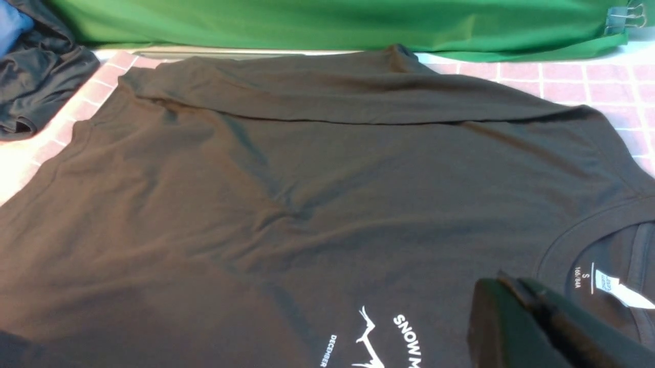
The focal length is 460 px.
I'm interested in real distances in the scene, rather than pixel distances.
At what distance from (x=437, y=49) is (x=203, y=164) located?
33.4 centimetres

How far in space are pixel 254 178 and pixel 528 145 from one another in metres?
0.290

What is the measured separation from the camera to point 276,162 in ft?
1.719

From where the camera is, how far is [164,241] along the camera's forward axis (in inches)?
18.53

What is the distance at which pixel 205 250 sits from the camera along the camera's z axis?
0.454 metres

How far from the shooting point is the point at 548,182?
1.459 ft

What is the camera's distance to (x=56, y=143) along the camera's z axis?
61.3 cm

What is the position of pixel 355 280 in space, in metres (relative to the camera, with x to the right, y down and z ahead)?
(0.016, 0.078, 0.407)

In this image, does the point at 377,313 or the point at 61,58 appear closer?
the point at 377,313

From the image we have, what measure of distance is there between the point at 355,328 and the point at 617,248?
227 mm

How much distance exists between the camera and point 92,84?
2.276 feet

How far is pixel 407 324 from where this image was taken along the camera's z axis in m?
0.373

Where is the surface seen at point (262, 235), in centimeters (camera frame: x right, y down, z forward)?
(-7.3, 4.3, 45.5)

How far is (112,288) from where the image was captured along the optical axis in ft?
1.453

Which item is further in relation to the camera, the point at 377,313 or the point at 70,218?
the point at 70,218

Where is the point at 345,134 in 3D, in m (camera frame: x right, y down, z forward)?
(0.010, -0.067, 0.537)

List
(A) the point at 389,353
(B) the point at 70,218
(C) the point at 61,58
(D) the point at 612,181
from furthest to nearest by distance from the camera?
(C) the point at 61,58 > (B) the point at 70,218 > (D) the point at 612,181 > (A) the point at 389,353

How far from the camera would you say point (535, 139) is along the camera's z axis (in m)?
0.480

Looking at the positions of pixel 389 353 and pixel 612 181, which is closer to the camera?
pixel 389 353

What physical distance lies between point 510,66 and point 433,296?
0.332 metres

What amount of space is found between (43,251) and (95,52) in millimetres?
405

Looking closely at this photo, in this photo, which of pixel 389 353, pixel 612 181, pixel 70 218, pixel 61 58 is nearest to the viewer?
pixel 389 353

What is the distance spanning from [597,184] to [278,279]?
12.08 inches
